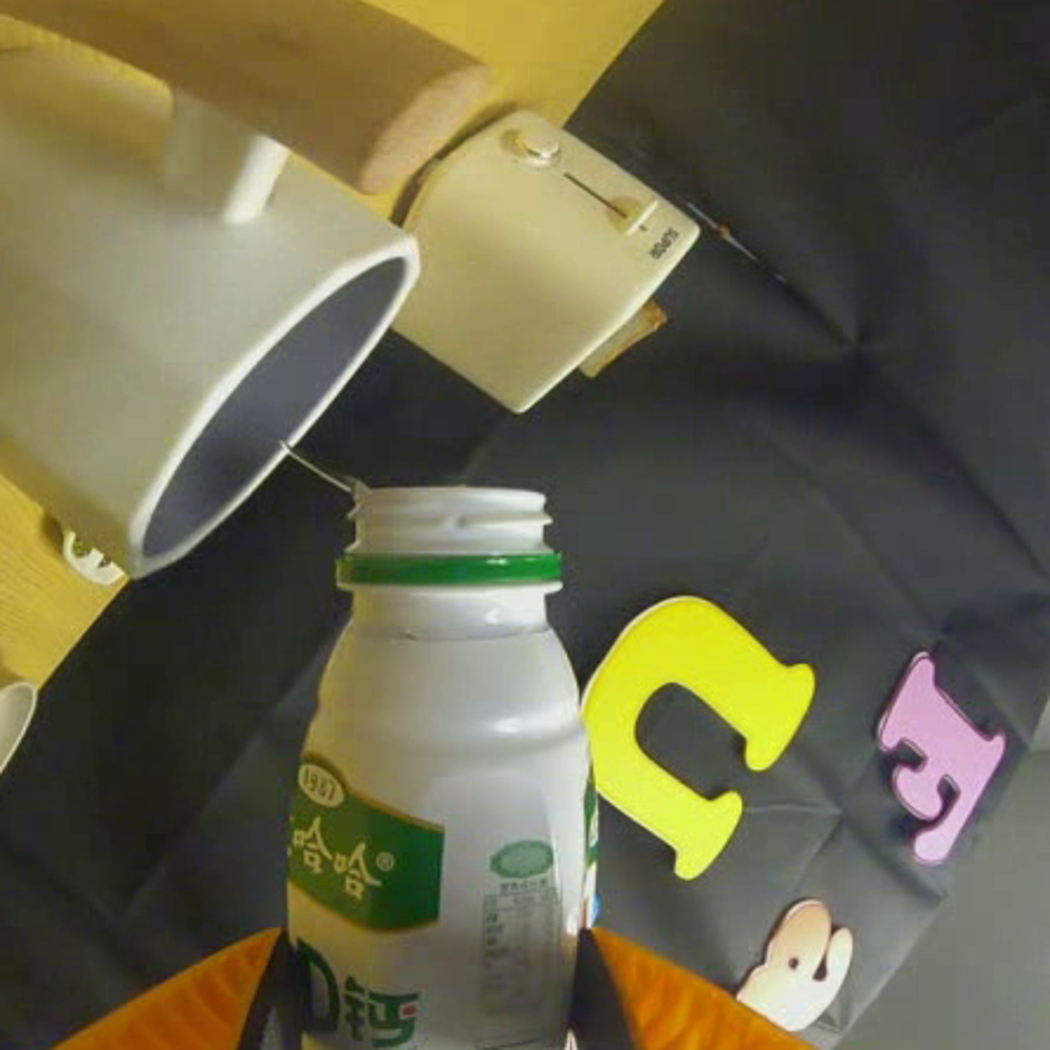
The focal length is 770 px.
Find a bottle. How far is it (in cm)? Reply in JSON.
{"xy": [443, 787], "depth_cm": 10.8}
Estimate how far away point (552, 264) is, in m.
0.461
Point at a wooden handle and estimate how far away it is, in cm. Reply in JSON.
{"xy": [361, 92], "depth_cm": 5.6}
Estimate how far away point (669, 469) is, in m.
0.958
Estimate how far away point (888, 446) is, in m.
1.091
